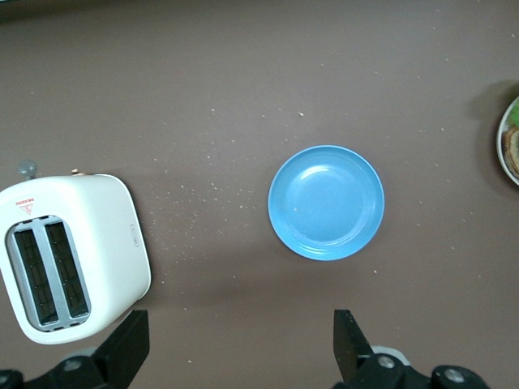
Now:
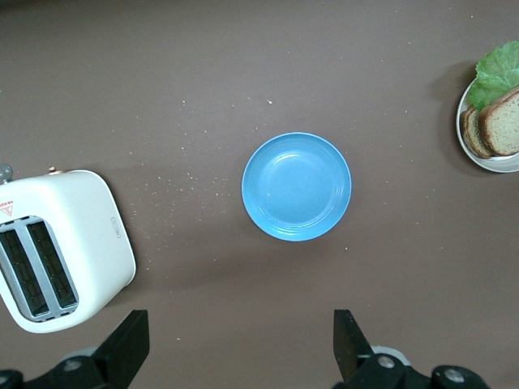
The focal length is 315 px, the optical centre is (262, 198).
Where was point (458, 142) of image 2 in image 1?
[499, 163]
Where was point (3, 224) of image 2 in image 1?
[21, 223]
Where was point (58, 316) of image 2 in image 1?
[67, 326]
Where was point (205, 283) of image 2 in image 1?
[223, 301]
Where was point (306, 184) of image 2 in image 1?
[335, 200]
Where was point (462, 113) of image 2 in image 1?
[504, 132]
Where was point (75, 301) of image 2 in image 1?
[86, 310]
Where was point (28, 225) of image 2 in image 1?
[46, 226]
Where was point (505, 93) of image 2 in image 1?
out of view
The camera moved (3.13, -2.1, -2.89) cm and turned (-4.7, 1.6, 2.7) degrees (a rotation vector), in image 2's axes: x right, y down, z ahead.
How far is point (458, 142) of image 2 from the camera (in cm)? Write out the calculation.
In image 1: (499, 163)
Lens distortion: small
With the camera's turn undone = (499, 163) rotated by (4.7, -1.6, -2.7) degrees = (486, 127)
Shift in x = 486 - 458 = 28 px
Pixels from centre = 486 - 262 = 224 px
Depth = (focal length * move right - pixels from centre * move ahead) / shift = (315 * 3.13 - 224 * (-2.89)) / 28 = (985.95 - (-647.36)) / 28 = 1633.31 / 28 = 58.3 cm
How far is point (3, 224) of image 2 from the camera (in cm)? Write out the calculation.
In image 1: (21, 223)
Lens distortion: small
With the camera's turn undone = (21, 223) rotated by (4.7, -1.6, -2.7) degrees = (9, 209)
Shift in y = 209 - 224 = -15 px
Pixels from centre = 209 - 198 = 11 px
Depth = (focal length * move down - pixels from centre * move ahead) / shift = (315 * (-2.1) - 11 * (-2.89)) / (-15) = (-661.5 - (-31.79)) / (-15) = -629.71 / (-15) = 42.0 cm
